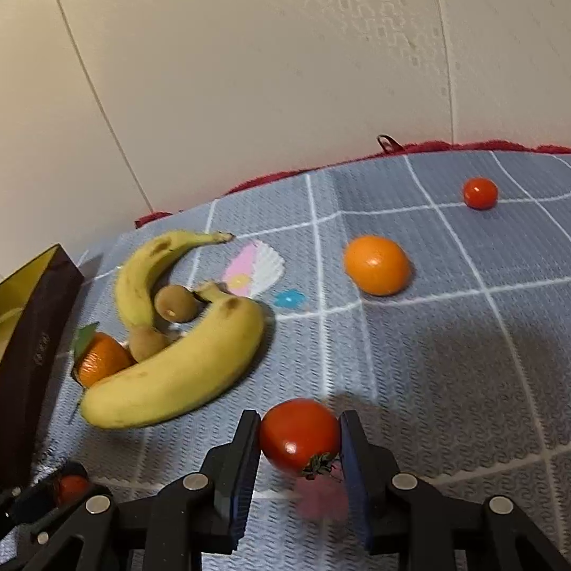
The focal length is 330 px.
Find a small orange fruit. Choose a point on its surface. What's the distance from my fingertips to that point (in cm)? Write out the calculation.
Where the fingertips would meet: pixel (301, 421), depth ≈ 12.9 cm
Small orange fruit: pixel (378, 266), depth ≈ 17.5 cm
Ahead = object depth − fingertip depth = 17.5 − 12.9 = 4.6 cm
Right of the fingertips ≈ 4.3 cm
Down from the fingertips ≈ -7.2 cm
Distance = √(ahead² + right² + down²) = √(4.6² + 4.3² + (-7.2)²) = 9.6 cm
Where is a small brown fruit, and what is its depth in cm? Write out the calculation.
Location: (176, 304)
Edge pixels: (166, 319), (187, 288)
Span in pixels = √((187 − 166)² + (319 − 288)²) = 37 px
Actual span ≈ 2.6 cm
Distance = focal length × actual span / span in pixels = 330 × 2.6 / 37 = 23.2 cm
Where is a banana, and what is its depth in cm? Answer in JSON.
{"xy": [200, 364], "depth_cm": 16.2}
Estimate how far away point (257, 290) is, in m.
0.22
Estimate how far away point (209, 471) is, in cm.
8.4
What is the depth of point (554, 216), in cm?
20.5
